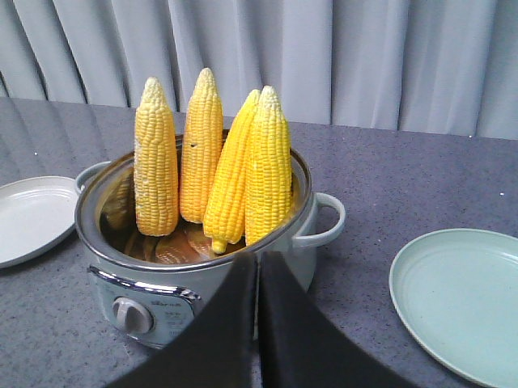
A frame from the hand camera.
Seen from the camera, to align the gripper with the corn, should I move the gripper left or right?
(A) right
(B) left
(B)
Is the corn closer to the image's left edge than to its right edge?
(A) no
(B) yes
(B)
